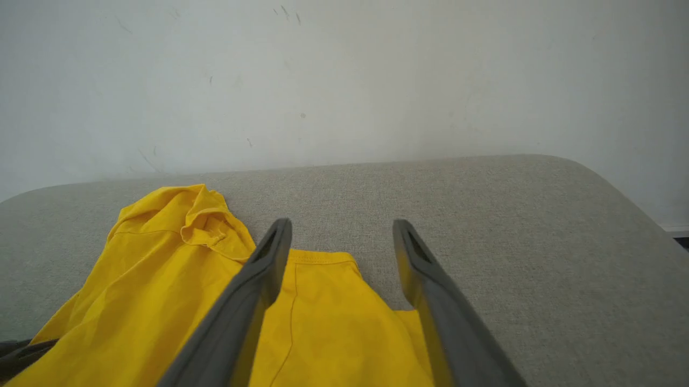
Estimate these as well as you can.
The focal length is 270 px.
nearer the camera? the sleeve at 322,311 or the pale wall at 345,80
The sleeve.
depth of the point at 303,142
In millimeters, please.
530 mm.
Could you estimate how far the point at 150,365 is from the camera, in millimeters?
179 mm.
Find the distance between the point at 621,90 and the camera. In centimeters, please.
40.4 cm.
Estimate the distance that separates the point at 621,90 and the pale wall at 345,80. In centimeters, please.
44.8 cm.
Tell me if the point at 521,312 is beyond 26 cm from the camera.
No.
